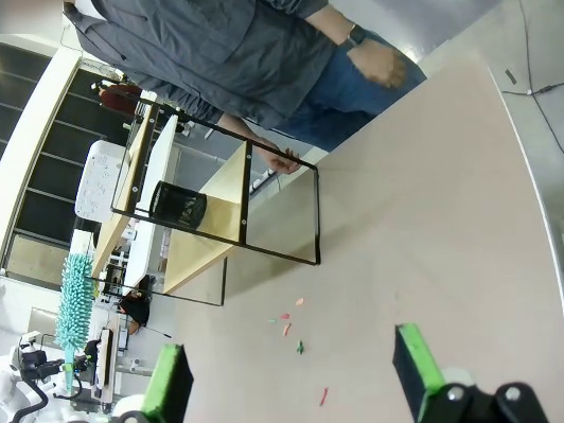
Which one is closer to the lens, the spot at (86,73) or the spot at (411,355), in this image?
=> The spot at (411,355).
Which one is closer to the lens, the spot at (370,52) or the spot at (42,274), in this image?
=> The spot at (370,52).
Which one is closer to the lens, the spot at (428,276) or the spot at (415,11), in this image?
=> The spot at (428,276).
